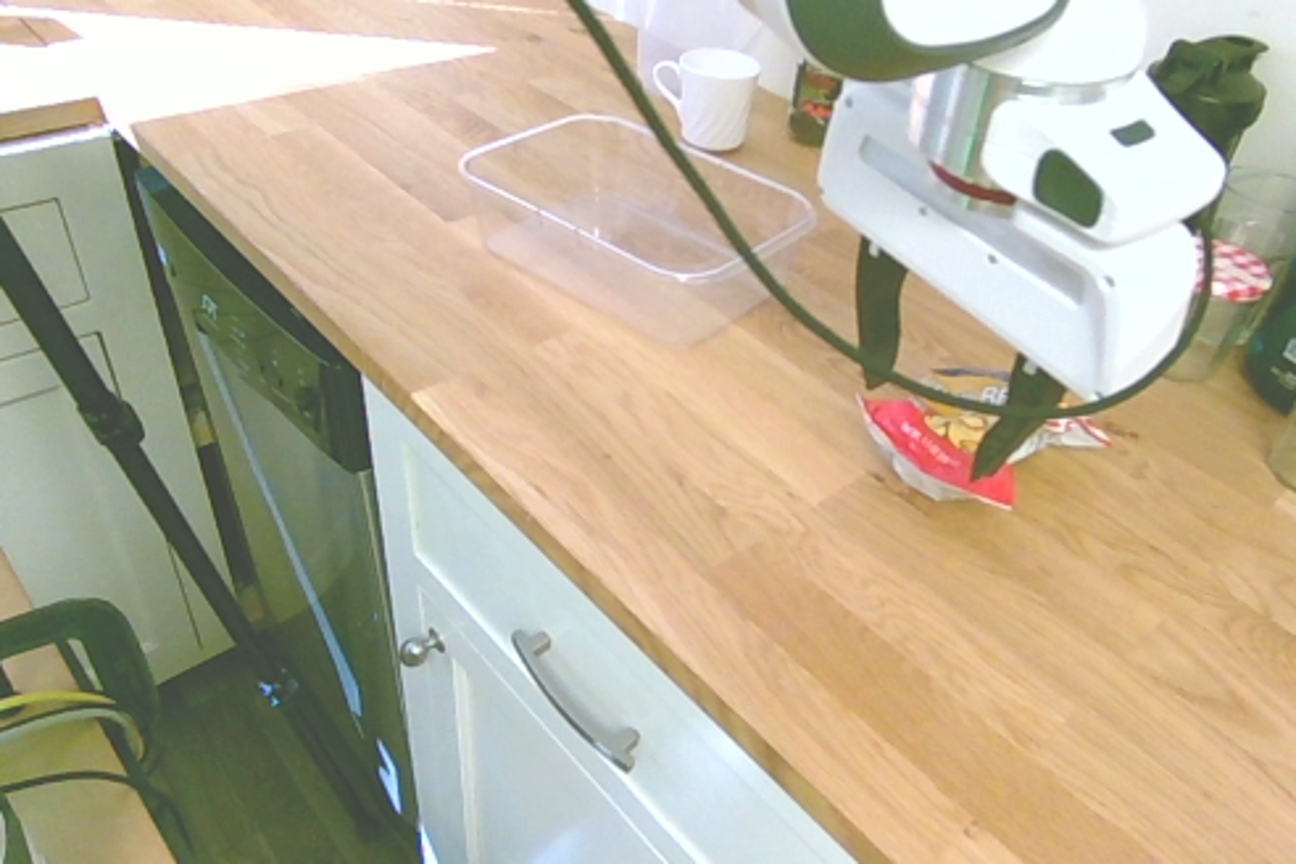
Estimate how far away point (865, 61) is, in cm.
33.9
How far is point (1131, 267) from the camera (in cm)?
39.7
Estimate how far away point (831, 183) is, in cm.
53.9
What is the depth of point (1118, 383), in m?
0.429
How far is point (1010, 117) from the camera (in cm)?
40.1
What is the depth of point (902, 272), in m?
0.535
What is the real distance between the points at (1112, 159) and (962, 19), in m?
0.098
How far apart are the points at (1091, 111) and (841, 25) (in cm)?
12.8
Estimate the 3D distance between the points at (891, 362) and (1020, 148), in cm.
19.4
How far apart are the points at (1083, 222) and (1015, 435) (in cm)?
13.8
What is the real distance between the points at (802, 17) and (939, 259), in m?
0.185
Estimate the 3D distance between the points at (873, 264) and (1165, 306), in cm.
16.8
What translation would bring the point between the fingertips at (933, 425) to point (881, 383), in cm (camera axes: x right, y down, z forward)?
-2.6, -2.4, 1.9
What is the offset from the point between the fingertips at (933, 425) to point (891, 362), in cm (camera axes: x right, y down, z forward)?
-2.1, -3.6, 1.3
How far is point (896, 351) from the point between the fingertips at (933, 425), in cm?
4.6
